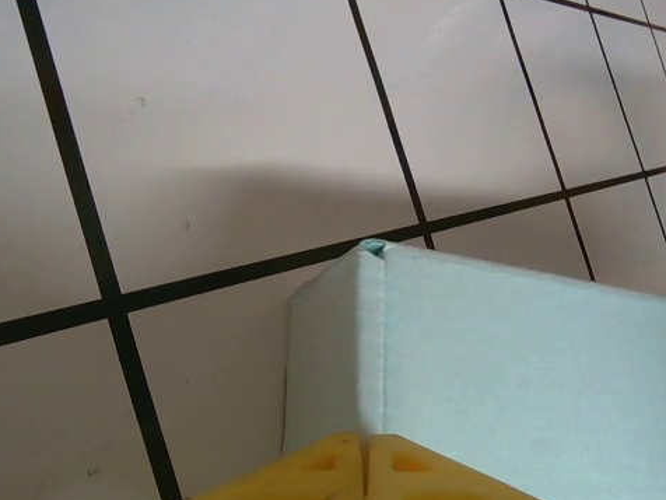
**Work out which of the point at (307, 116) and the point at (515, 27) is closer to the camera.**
The point at (307, 116).

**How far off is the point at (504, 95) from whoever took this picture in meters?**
Roughly 0.230 meters.

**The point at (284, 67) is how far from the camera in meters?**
Roughly 0.157 meters.

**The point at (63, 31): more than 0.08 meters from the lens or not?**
Yes.

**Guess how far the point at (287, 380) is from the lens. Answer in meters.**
Roughly 0.132 meters.

